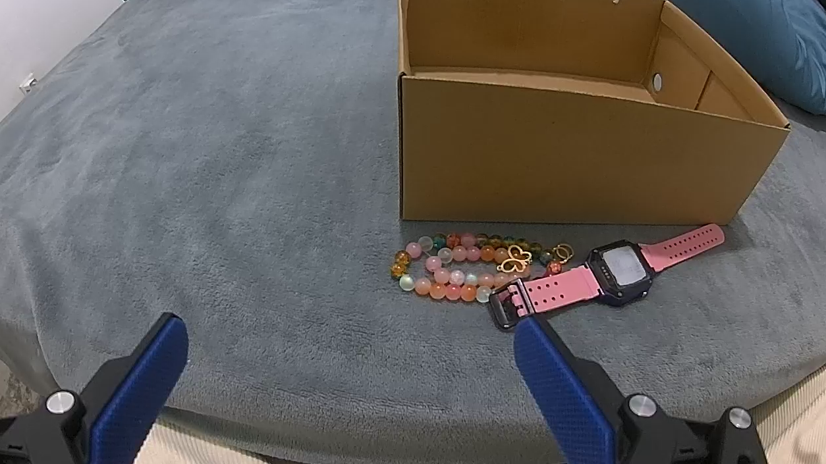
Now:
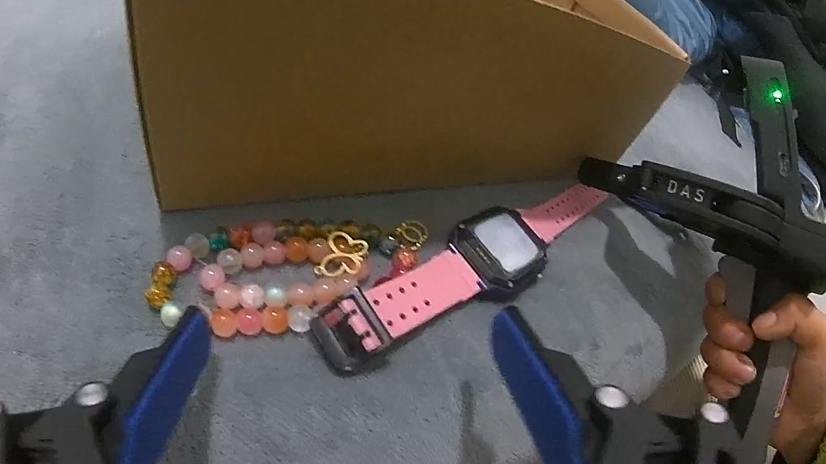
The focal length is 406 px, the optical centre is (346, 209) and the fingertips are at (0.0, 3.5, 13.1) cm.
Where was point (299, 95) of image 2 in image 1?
[501, 161]
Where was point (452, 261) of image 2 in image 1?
[584, 273]
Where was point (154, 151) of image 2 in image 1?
[404, 184]
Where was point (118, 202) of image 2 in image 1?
[371, 210]
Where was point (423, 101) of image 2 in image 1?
[578, 167]
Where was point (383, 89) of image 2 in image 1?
[553, 160]
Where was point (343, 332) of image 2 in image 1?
[507, 304]
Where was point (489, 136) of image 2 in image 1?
[622, 191]
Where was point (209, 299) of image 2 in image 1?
[430, 276]
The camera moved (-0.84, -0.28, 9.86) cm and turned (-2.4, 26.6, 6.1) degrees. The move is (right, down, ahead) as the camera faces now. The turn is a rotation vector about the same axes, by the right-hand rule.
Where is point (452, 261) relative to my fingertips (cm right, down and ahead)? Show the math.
In image 1: (584, 273)
Lens distortion: too large to triangulate
Depth by eye ≈ 16.7 cm
Right of the camera ≈ 4.5 cm
Down from the camera ≈ 2.2 cm
From the fingertips = (right, down, depth) - fingertips = (4.5, 2.2, 16.7) - (0.0, 3.5, 13.1) = (4.5, -1.3, 3.6) cm
Is that point where the fingertips would close? no
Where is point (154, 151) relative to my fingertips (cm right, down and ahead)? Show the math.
In image 1: (404, 184)
Lens distortion: too large to triangulate
Depth by eye ≈ 13.9 cm
Right of the camera ≈ -7.2 cm
Down from the camera ≈ -2.2 cm
From the fingertips = (right, down, depth) - fingertips = (-7.2, -2.2, 13.9) - (0.0, 3.5, 13.1) = (-7.2, -5.7, 0.8) cm
Is that point where the fingertips would close? no
